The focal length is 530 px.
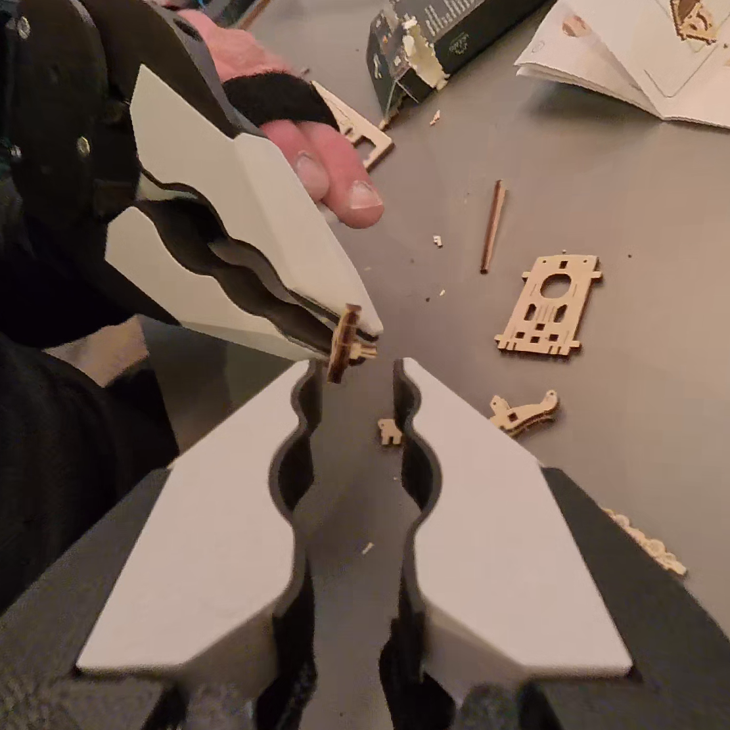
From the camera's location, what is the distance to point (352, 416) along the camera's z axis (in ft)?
0.872

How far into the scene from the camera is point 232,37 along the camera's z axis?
20.8 centimetres

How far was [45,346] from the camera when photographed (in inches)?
15.53

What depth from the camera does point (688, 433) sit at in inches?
6.99

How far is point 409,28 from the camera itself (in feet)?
1.191

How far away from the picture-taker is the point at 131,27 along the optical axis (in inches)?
6.31

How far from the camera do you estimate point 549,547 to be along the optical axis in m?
0.077
